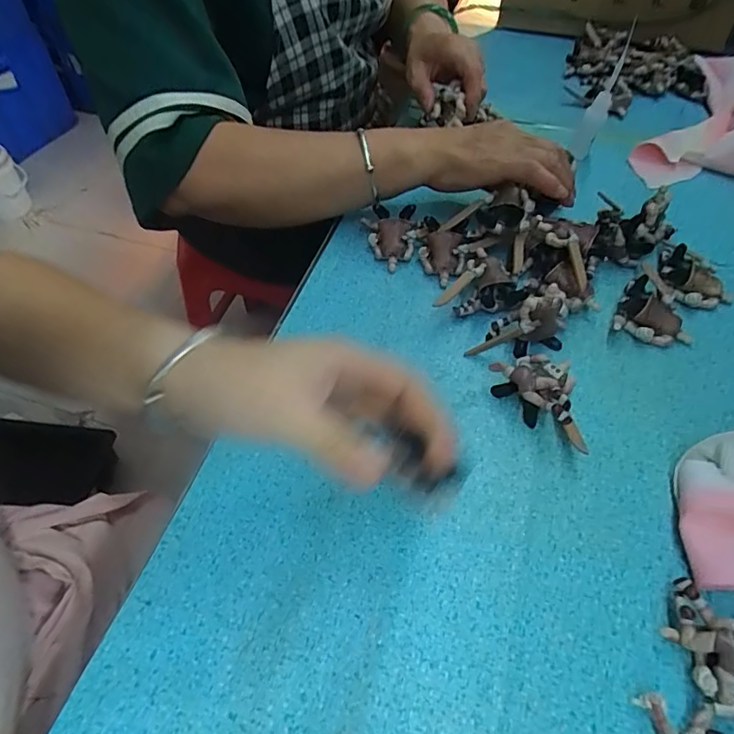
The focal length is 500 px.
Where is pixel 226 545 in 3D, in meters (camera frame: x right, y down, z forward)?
(-0.085, 0.108, 0.300)

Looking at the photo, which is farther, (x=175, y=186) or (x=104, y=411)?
(x=104, y=411)

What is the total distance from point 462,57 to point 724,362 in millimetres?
353

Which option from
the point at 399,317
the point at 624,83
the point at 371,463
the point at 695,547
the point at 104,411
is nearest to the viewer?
the point at 371,463

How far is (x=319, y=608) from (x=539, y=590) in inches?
4.94

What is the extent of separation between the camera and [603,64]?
0.61 m

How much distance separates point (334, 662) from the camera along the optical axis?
26.4 cm

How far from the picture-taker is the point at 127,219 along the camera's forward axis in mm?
1605

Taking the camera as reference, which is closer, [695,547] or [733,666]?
[733,666]

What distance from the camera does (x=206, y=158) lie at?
0.42 m

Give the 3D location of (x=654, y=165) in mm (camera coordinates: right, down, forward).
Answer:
(307, -216, 528)

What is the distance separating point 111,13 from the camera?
0.37 meters

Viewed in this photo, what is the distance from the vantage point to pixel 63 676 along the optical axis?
0.32 metres

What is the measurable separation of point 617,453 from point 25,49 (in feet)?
6.23

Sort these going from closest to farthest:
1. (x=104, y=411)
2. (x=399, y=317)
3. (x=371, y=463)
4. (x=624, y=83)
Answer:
(x=371, y=463) → (x=399, y=317) → (x=624, y=83) → (x=104, y=411)

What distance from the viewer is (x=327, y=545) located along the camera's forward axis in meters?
0.30

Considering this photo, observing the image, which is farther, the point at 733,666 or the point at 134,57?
the point at 134,57

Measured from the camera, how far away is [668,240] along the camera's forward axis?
442 millimetres

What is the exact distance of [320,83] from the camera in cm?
53.6

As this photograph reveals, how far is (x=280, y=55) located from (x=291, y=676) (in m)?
0.53

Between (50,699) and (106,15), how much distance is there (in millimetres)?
472

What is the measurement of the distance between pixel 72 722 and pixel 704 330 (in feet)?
1.60

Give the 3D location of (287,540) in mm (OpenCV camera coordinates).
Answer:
(-48, 105, 302)
